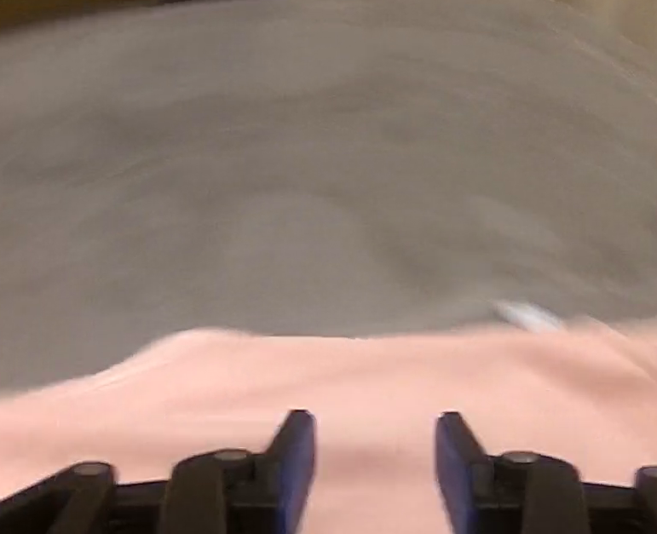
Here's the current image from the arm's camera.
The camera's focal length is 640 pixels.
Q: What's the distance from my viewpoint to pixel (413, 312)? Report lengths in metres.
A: 0.274m
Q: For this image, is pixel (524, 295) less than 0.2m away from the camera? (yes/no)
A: no
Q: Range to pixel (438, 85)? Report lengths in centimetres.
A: 45.6cm
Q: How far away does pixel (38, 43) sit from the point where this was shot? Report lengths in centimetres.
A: 46.1cm
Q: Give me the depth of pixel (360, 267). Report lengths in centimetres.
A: 29.3cm
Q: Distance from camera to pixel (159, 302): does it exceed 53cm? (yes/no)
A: no
